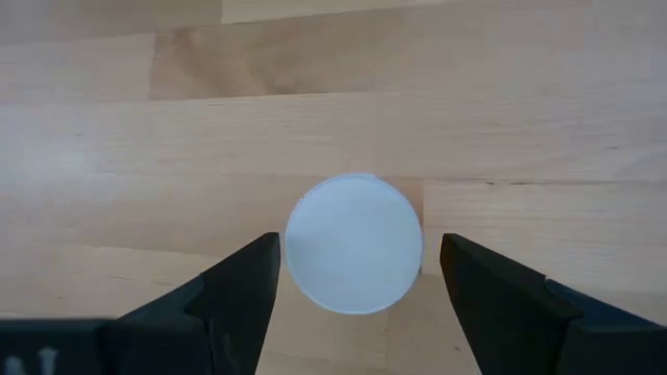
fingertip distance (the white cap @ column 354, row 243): 4 mm
